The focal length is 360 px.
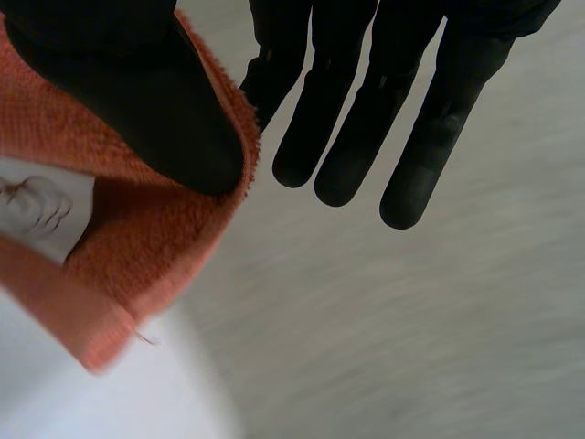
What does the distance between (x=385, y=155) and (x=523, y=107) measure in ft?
0.665

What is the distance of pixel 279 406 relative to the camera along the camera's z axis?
61.8 centimetres

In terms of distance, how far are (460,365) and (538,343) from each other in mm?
119

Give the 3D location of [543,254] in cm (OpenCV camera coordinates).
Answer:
(37.5, 5.6, 52.7)

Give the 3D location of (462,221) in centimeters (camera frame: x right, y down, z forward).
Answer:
(26.0, 0.8, 54.1)

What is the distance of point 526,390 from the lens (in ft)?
1.811

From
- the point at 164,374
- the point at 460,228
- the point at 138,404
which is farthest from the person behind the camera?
the point at 460,228

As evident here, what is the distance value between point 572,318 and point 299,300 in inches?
16.10

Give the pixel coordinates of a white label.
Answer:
[37,206]

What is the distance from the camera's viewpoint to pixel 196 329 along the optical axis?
23.84 inches

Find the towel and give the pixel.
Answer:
[137,238]

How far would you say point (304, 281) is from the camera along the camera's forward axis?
587 mm

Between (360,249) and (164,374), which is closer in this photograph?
(164,374)

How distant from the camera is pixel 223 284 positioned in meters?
0.607

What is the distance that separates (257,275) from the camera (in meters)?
0.597

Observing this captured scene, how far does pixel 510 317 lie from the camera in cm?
54.4

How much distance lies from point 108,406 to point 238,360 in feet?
0.899

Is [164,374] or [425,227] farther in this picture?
[425,227]

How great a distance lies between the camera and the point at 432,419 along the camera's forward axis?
582 mm
